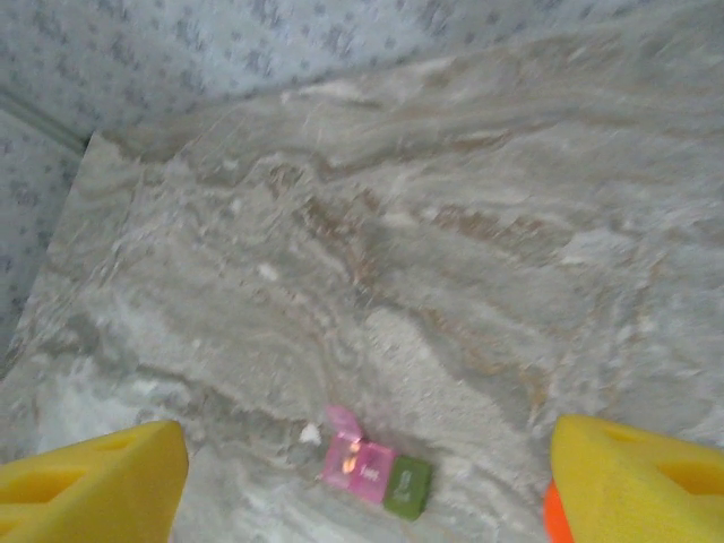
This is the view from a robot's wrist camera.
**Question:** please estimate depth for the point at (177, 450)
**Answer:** 3.6 in

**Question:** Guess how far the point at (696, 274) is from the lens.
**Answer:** 12.6 in

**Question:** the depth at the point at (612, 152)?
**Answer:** 14.8 in

